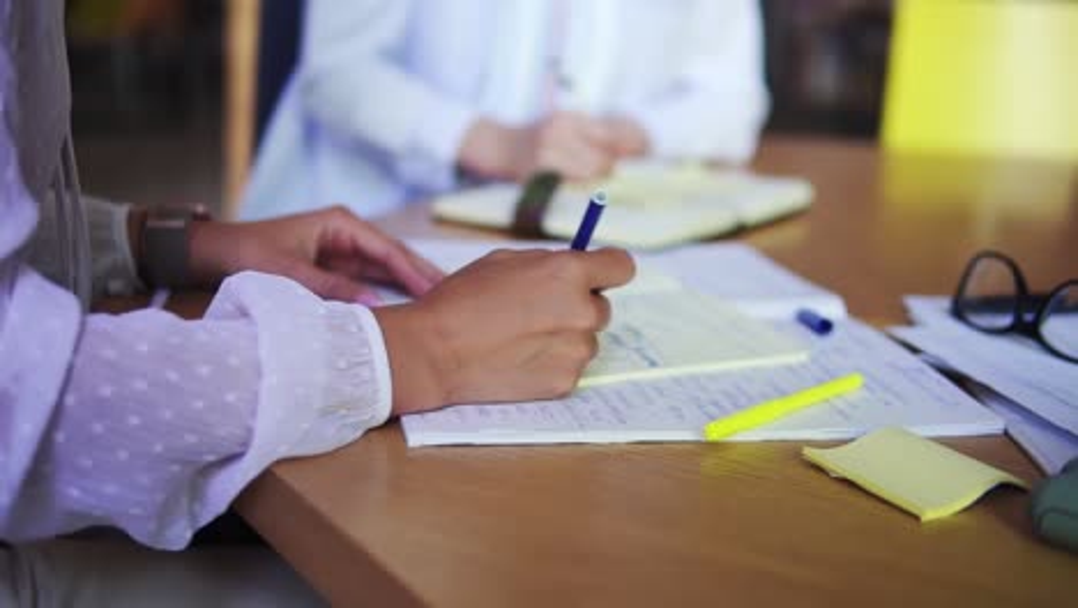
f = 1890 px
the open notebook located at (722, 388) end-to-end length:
289 millimeters.
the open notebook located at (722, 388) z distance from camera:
931 millimeters.
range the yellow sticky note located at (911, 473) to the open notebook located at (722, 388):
127 millimeters.
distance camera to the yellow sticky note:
833 millimeters.
